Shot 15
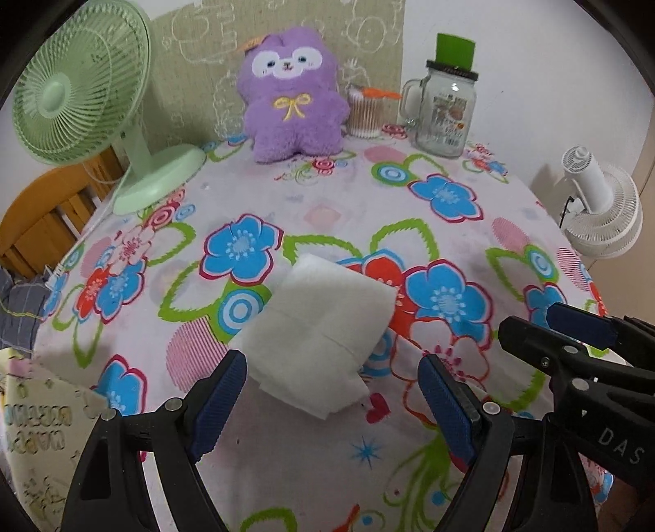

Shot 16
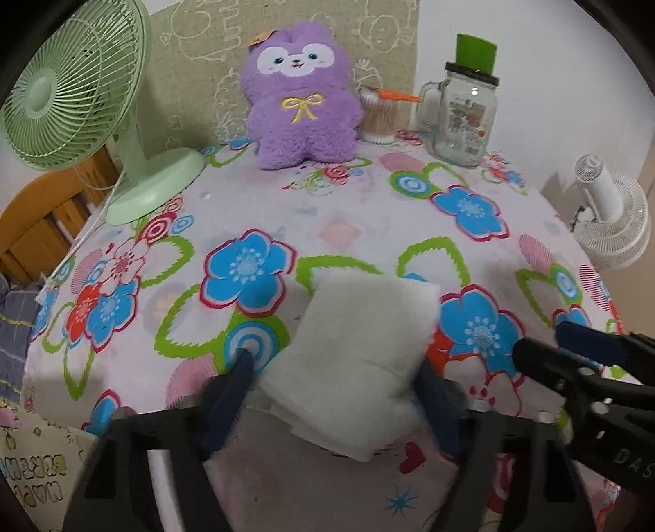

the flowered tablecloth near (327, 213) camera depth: 21.2 centimeters.
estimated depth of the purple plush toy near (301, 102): 21.4 centimeters.
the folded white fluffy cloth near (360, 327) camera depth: 11.1 centimeters.
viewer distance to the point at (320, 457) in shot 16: 10.6 centimeters.
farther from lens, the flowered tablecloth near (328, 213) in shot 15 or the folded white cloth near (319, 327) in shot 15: The flowered tablecloth.
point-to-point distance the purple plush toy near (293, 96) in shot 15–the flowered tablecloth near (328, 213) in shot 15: 16.2 centimeters.
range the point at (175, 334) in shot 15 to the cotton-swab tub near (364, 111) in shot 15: 35.5 centimeters.
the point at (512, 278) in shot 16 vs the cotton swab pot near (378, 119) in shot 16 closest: The point at (512, 278) in shot 16.
